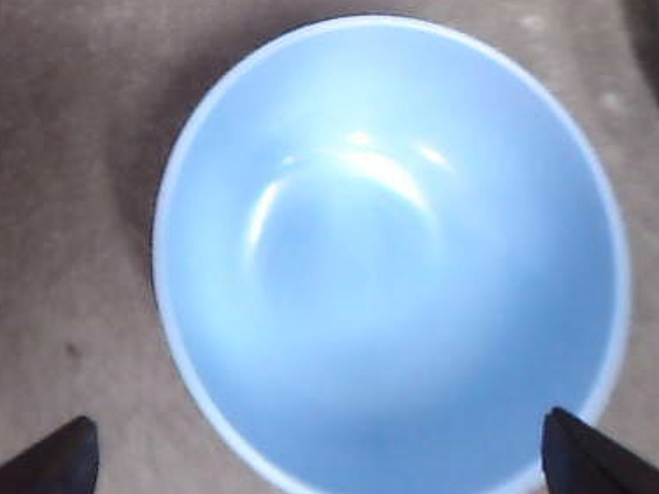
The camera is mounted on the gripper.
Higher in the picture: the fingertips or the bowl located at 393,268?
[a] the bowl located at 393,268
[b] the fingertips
a
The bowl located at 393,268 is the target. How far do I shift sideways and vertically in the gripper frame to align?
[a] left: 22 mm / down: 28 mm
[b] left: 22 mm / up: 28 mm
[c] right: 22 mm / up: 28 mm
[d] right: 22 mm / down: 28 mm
d
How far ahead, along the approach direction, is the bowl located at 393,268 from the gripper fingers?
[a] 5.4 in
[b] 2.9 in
a
